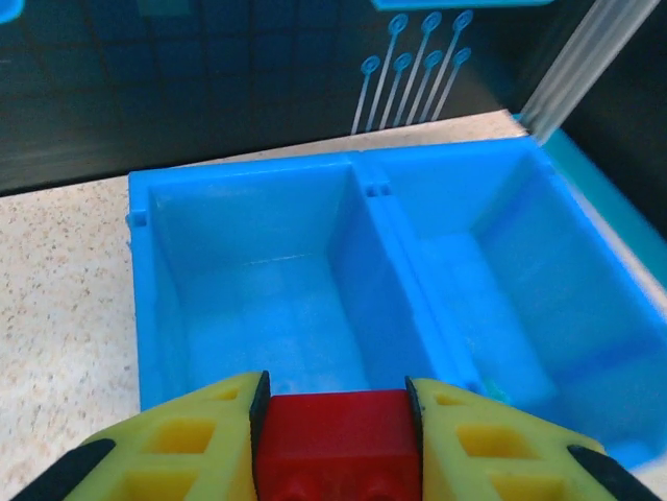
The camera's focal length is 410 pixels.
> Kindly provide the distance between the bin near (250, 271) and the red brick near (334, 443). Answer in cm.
27.8cm
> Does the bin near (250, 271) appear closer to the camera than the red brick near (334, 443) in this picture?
no
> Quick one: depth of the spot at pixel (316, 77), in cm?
38.5cm
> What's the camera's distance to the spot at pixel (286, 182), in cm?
27.5cm
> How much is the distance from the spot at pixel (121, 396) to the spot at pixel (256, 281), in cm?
12.7cm
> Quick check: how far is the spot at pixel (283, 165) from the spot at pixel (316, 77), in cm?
15.9cm
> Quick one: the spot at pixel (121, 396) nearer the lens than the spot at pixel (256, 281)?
yes
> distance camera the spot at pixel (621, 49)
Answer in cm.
45.7cm
